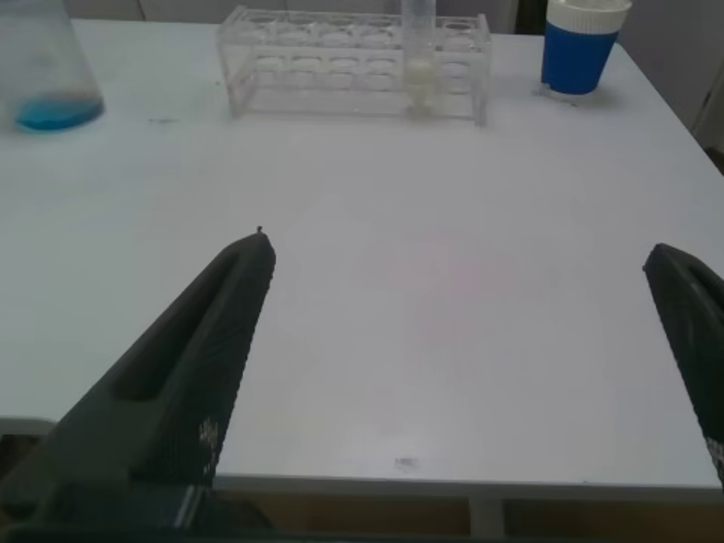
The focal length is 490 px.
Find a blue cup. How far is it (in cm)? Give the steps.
Location: (584, 21)
Edges: (544, 44), (610, 50)
Apparent size = sqrt((610 - 544)^2 + (50 - 44)^2) = 66 px
Real size: about 6.3 cm
Depth = focal length * real size / apparent size = 490 * 6.3 / 66 = 46.8 cm
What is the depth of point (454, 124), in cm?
46.1
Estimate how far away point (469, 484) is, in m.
0.22
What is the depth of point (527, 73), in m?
0.55
